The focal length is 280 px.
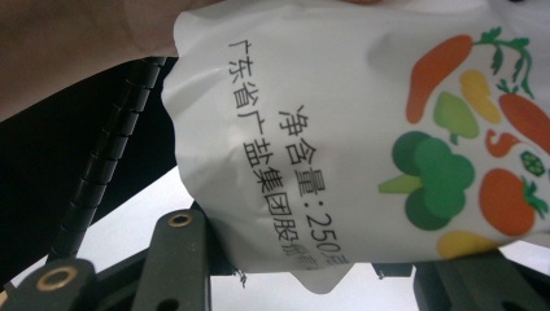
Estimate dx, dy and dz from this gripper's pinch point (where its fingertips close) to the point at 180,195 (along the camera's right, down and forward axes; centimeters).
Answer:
(-14.1, 5.0, 28.5)

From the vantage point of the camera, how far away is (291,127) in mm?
63

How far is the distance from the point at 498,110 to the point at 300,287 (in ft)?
0.650

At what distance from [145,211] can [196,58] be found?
0.360 meters

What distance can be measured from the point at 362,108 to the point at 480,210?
0.107ft

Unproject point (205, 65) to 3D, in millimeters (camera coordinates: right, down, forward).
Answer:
(-18, -23, 73)

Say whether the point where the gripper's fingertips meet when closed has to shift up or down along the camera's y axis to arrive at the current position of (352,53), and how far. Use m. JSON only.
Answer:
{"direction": "up", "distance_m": 0.029}

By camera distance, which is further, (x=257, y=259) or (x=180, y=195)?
(x=180, y=195)

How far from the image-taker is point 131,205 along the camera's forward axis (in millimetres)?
407

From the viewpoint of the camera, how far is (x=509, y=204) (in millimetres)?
58

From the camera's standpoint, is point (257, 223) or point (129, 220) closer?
point (257, 223)

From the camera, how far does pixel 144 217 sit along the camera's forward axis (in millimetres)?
371

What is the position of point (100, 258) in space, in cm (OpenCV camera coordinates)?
(-19.9, 11.8, 32.0)

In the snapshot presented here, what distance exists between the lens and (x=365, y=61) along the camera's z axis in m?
0.061

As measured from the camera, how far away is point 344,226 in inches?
2.55

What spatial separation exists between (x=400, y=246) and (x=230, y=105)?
0.051 metres

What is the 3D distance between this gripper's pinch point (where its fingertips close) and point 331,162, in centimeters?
5.1

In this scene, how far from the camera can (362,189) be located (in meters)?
0.062

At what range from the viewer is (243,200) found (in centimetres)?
6.9

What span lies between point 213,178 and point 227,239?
19 mm

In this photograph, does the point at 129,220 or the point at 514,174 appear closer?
the point at 514,174

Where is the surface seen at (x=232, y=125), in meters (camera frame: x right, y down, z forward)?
(-0.010, -0.007, 0.067)

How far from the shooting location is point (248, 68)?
68mm

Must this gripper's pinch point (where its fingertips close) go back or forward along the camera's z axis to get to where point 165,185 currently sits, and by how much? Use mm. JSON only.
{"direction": "forward", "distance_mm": 321}
